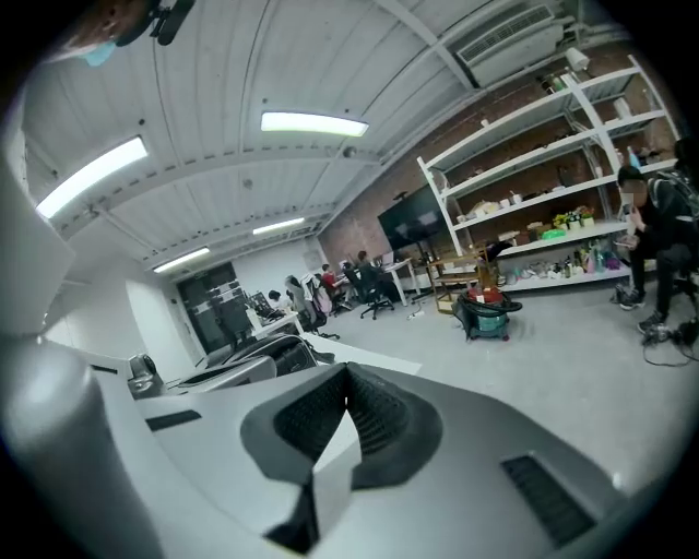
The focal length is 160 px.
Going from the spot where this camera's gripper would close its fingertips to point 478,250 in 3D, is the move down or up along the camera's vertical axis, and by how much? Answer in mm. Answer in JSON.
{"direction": "up", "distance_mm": 391}

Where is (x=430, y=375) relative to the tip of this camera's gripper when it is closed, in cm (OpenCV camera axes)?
(68.3, 74.0, 108.1)

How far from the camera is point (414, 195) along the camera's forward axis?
2261mm

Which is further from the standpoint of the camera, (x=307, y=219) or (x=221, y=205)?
(x=307, y=219)

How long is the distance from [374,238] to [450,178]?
6.710ft

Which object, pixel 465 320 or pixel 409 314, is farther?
pixel 409 314

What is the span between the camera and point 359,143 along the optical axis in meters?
2.24

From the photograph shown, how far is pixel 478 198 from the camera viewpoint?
1.76 m

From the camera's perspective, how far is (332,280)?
407.1cm

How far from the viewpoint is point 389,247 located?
3454 millimetres

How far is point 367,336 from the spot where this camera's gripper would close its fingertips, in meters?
2.36

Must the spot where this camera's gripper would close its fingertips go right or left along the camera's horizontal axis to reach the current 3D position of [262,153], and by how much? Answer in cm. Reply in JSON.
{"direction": "left", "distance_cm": 110.3}

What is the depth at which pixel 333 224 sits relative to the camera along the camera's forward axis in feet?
15.63

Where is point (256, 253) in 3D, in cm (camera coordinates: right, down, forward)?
(-277.1, -78.1, 447.0)

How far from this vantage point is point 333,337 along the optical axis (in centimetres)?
269.1

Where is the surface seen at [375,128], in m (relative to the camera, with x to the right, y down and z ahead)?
(0.382, -2.298, 1.954)

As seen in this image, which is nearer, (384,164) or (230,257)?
(384,164)

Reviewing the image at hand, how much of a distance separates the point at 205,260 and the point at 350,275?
4.08 metres

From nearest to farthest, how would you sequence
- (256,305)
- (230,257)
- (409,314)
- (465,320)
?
(465,320) → (256,305) → (409,314) → (230,257)

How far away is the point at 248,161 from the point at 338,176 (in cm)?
190.1

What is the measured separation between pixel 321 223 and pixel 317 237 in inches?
24.83

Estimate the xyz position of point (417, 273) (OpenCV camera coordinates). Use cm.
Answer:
(132.9, -13.2, 309.5)

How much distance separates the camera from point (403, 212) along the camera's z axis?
8.330 feet

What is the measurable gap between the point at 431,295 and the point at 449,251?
826 millimetres

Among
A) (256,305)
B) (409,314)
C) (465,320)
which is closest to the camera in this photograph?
(465,320)

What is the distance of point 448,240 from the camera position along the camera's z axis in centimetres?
236.5

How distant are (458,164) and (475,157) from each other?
256 mm
